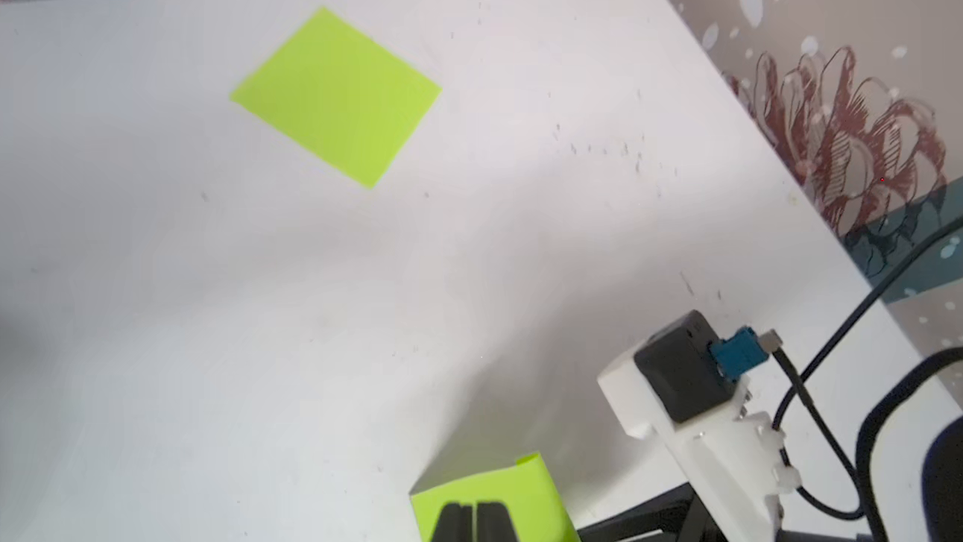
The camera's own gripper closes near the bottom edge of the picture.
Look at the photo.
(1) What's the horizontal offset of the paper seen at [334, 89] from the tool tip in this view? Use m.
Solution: 0.114 m left
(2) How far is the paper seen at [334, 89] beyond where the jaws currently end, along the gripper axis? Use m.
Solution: ~0.335 m
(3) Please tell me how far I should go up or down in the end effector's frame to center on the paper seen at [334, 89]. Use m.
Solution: 0.009 m up
